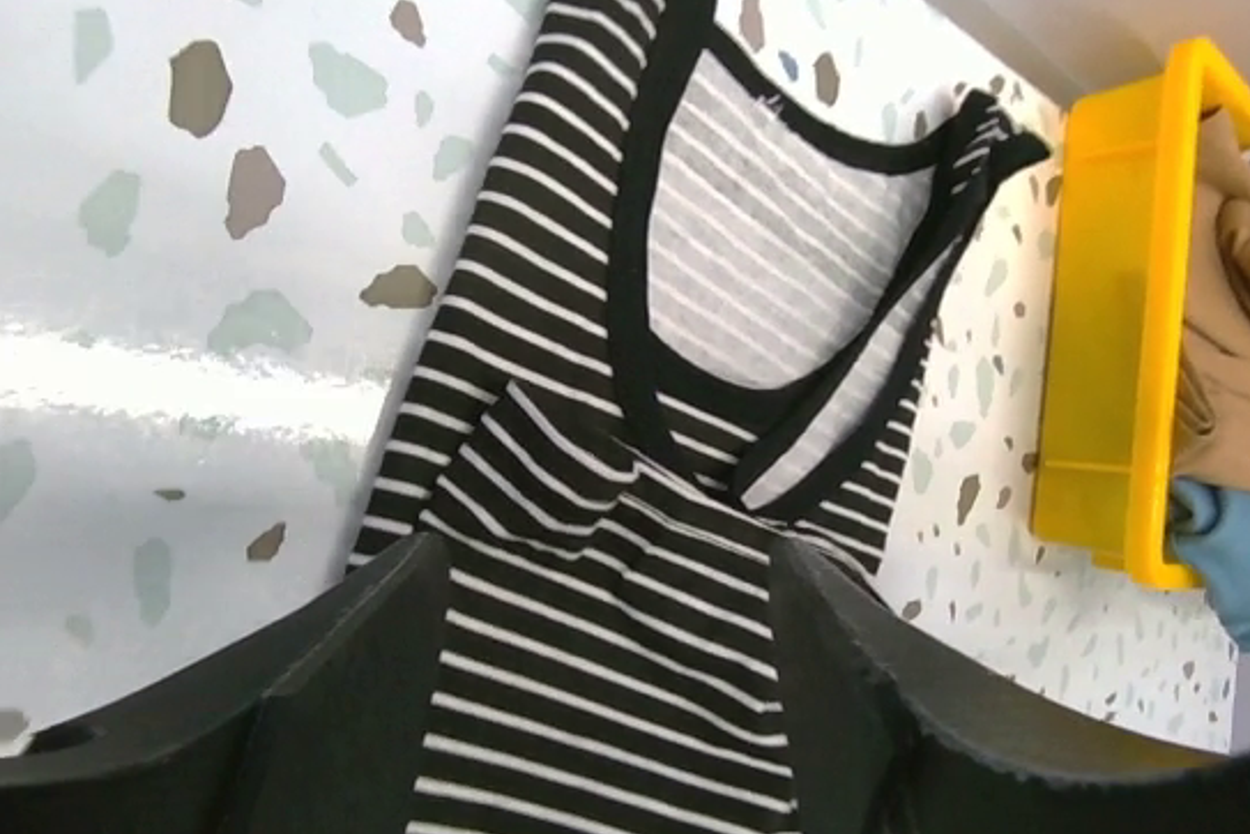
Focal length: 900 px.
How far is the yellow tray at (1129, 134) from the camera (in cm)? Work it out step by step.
Actual size ~ 23.2 cm
Edge pixels: (1092, 551), (1195, 40)
Apparent size = sqrt((1195 - 1092)**2 + (551 - 40)**2) = 521 px
Depth = focal length * actual size / apparent size = 900 * 23.2 / 521 = 40.1 cm
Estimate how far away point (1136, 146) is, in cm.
40.8
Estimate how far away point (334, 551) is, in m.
0.211
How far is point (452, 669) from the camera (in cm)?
22.7
